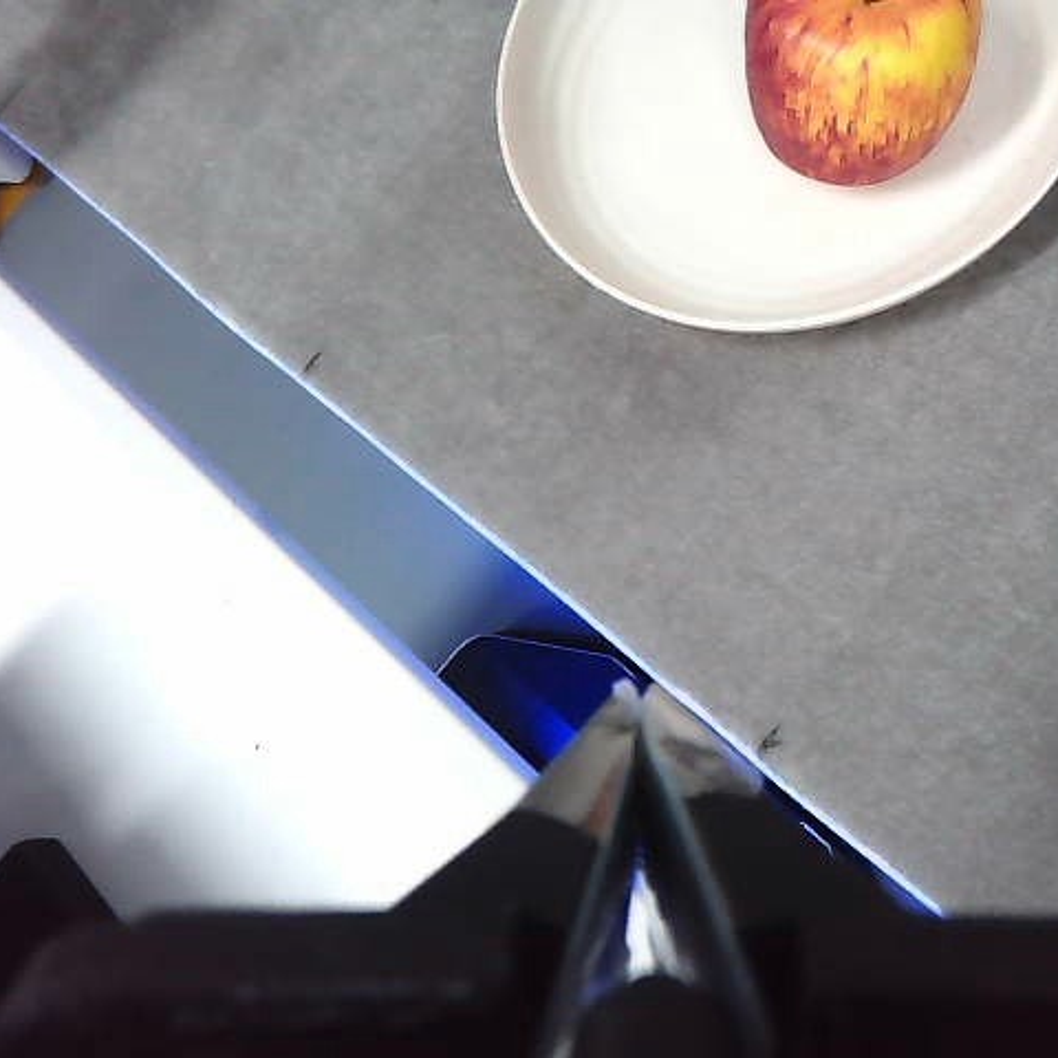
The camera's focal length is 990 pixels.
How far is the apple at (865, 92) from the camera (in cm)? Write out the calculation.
True size ≈ 6.2 cm
Endpoints: (750, 92), (966, 92)
Size in pixels = 966 − 750 = 216 px
Depth = focal length × true size / size in pixels = 990 × 6.2 / 216 = 28.4 cm
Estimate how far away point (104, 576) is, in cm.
38.8
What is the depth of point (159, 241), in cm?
41.1
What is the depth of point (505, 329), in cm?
35.9
